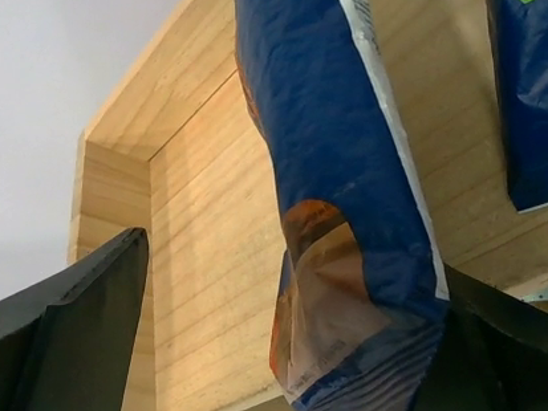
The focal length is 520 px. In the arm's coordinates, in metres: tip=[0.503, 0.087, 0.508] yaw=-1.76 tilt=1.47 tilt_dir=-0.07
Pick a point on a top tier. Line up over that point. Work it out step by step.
Top tier: pixel (220, 249)
Spot straight below the gripper: (408, 289)
Error right in the image ~ -0.111 m
Error up in the image ~ 0.050 m
Image right, in the arm's axes = (cos(yaw), sin(yaw)) = (cos(-1.76), sin(-1.76)) = (-0.188, -0.982)
Image up, in the arm's axes = (-sin(yaw), cos(yaw)) = (0.982, -0.188)
Move = error right * image right + error up * image up = -0.111 * (-0.188, -0.982) + 0.050 * (0.982, -0.188) = (0.070, 0.100) m
Goal = tip + move = (0.503, 0.087) + (0.070, 0.100) = (0.573, 0.187) m
Length of the move = sqrt(0.070**2 + 0.100**2) = 0.122 m
Lined up already (within 0.02 m)? 0.122 >= 0.02, so no
